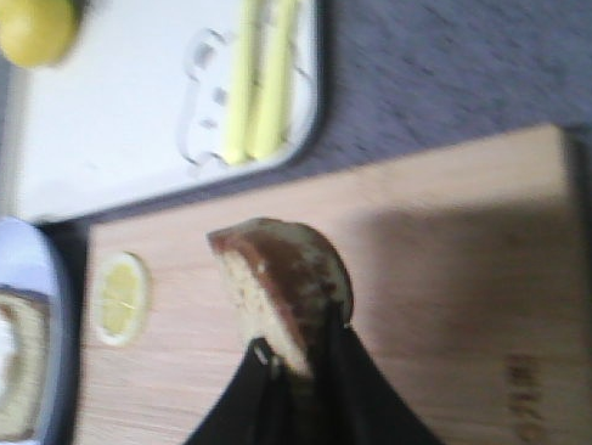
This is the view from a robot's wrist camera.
does the spot at pixel 195,17 exceed 30 inches in distance from the camera
Yes or no?
=> No.
What is the true 3D distance from the spot at pixel 559,394 to the spot at pixel 266,411? Tell me briefly.
=> roughly 6.3 inches
Work out how much farther the spot at pixel 173,266 lies from the camera than the spot at pixel 559,394 does. Tell me briefly.
=> Estimated 6.0 inches.
Need depth of the spot at pixel 266,411 from the camera. Answer in a sentence.
=> I'd estimate 3.4 inches.
Which lies at a shorter distance from the camera: the spot at pixel 480,165 or the spot at pixel 60,33? Answer in a sentence.
=> The spot at pixel 480,165 is the nearer one.
what's the real distance the spot at pixel 195,17 to the spot at pixel 480,165
Tell me briefly.
=> About 10.5 inches.
